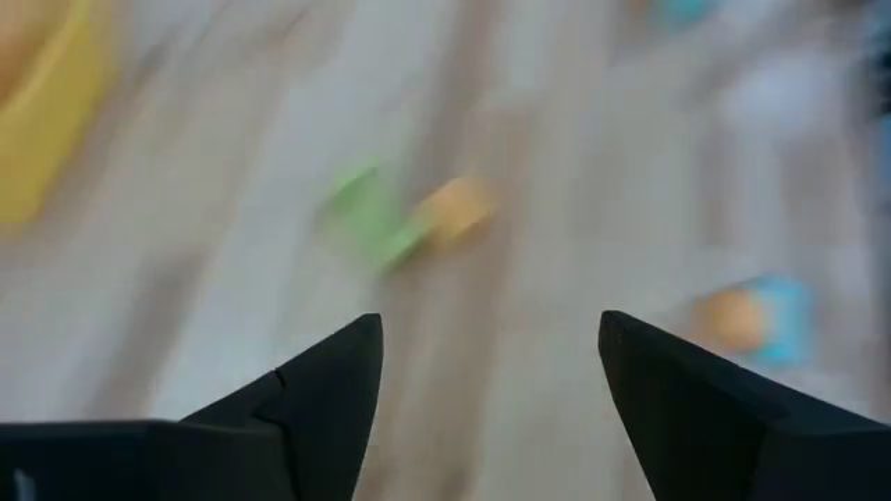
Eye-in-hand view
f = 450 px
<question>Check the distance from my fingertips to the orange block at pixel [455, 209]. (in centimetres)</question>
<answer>16.3 centimeters</answer>
